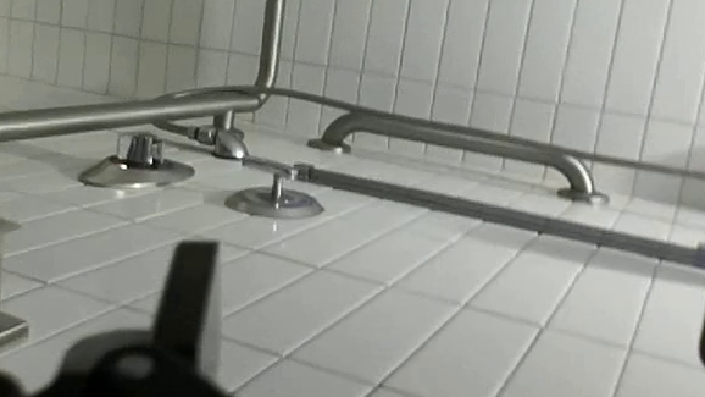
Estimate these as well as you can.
Estimate, in the real 3D scene, the distance from the surface at (614, 94) to the surface at (229, 186). (Unit: millimeters) No need to be exact.

635 millimetres

Work out how far the surface at (68, 191) is from the camera's viewpoint. (Unit: millimeters) No need to be exact.

1032 millimetres

Find the distance between the surface at (614, 94) and the camera. (Unit: millimeters) No need to be exact.

1411 millimetres

